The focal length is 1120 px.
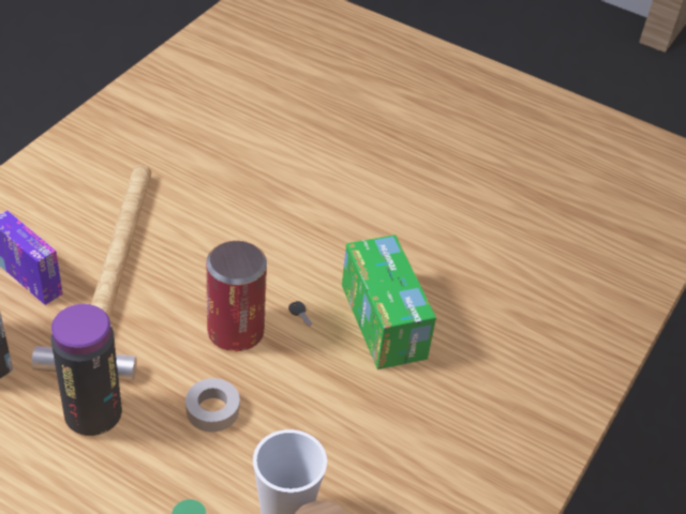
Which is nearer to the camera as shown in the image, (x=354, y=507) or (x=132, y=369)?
(x=354, y=507)

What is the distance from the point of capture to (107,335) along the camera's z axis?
1.093m

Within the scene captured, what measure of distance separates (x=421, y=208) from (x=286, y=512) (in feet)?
1.734

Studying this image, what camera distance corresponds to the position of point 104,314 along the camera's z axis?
1.103m

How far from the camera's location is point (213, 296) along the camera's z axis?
3.992 ft

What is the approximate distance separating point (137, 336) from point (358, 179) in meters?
0.389

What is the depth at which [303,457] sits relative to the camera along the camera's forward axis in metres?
1.101

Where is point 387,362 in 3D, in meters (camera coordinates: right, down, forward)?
(0.051, 0.120, 1.268)

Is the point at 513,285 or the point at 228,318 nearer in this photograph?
the point at 228,318

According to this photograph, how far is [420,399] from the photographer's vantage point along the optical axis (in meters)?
1.249

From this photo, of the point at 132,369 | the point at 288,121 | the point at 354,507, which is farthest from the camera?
the point at 288,121

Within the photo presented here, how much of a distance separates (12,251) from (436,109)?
0.648 meters

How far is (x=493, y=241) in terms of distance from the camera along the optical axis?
1435mm

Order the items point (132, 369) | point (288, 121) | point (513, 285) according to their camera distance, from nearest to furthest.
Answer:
point (132, 369) → point (513, 285) → point (288, 121)

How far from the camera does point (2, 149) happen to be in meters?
2.443

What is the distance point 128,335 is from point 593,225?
62.1 cm

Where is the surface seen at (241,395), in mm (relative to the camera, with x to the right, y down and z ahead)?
(-112, 153, 1234)

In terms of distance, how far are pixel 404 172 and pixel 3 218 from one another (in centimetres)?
53.1

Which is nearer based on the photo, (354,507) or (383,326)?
(354,507)

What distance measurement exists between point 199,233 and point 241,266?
217mm

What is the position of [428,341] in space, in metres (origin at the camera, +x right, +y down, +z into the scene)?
(0.096, 0.095, 1.263)

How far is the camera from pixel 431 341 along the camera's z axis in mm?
1265

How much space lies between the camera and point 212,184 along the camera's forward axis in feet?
4.821
